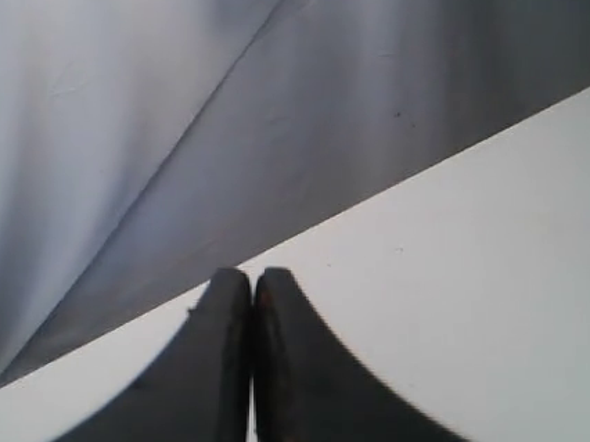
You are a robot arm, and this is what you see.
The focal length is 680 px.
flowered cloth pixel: not visible
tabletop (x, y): column 520, row 275
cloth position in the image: column 9, row 107
